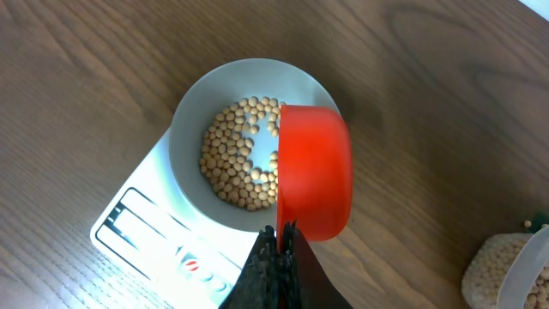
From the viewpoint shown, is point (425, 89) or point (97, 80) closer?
point (97, 80)

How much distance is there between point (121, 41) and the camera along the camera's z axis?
275 millimetres

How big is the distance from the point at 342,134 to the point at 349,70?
196 mm

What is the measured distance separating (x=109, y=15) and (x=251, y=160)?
212mm

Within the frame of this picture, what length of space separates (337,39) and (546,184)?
0.871 ft

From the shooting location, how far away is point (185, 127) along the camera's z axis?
0.20 m

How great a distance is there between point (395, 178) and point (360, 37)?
0.495 ft

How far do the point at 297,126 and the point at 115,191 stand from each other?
0.22 meters

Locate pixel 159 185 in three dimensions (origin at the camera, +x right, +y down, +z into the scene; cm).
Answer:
(-9.7, 2.8, 23.9)

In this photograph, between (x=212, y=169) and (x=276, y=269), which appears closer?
(x=276, y=269)

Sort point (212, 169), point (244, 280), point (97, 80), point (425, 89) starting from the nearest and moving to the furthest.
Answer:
1. point (244, 280)
2. point (212, 169)
3. point (97, 80)
4. point (425, 89)

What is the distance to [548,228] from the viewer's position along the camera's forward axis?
21.2cm

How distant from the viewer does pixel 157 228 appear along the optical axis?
238 millimetres

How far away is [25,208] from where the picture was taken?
0.25m

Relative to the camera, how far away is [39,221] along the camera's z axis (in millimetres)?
252

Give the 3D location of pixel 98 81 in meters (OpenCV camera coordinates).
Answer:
(-0.169, -0.070, 0.269)

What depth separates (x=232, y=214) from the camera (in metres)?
0.20

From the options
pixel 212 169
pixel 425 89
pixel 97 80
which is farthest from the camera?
pixel 425 89

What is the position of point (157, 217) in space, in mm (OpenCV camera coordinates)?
(-98, 56, 238)

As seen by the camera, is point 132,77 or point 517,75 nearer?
point 132,77

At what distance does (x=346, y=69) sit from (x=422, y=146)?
0.11 m

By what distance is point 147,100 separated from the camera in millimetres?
270

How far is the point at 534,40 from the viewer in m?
0.31
